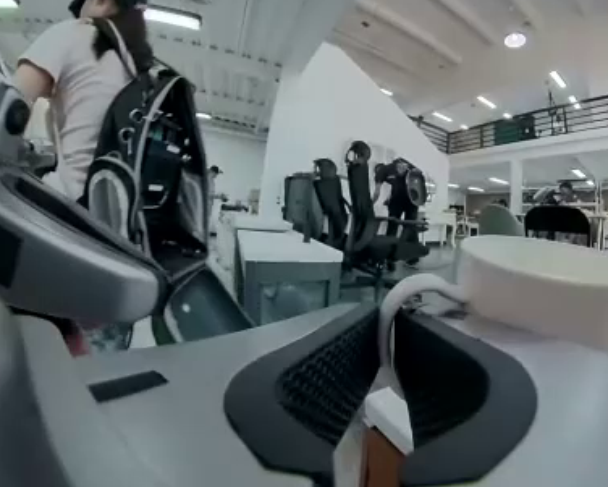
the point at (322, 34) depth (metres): 1.77
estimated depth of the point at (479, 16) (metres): 3.07
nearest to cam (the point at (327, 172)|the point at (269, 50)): point at (327, 172)
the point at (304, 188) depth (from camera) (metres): 2.54
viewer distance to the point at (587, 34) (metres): 1.54
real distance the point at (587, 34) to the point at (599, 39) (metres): 0.30
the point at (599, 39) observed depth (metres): 1.37
